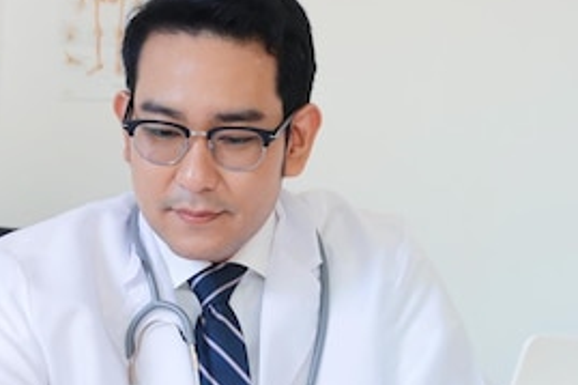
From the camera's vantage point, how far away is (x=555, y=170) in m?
3.25

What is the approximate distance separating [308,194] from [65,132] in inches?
25.2

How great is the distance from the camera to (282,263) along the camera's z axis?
2334 mm

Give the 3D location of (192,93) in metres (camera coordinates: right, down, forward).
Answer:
(-0.12, -0.13, 2.19)

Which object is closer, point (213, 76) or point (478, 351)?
point (213, 76)

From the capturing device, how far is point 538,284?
3.22 meters

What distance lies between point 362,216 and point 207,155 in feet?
1.23

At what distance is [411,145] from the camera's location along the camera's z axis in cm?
318

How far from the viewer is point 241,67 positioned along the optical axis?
223 centimetres

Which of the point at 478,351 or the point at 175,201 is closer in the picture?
the point at 175,201

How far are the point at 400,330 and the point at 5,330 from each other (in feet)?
1.79

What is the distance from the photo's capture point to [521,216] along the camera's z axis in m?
3.23

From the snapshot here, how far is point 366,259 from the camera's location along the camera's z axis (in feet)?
7.87

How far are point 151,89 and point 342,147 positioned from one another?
973 mm

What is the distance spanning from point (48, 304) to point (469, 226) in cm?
122

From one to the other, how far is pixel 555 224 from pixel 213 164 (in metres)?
1.21

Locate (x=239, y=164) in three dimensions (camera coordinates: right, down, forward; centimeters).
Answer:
(-6, -4, 222)

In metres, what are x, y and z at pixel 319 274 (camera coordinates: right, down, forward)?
(0.04, 0.11, 2.36)

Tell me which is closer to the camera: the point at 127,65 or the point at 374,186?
the point at 127,65

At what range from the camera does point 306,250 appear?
7.78 ft

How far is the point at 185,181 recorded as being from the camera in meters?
2.17
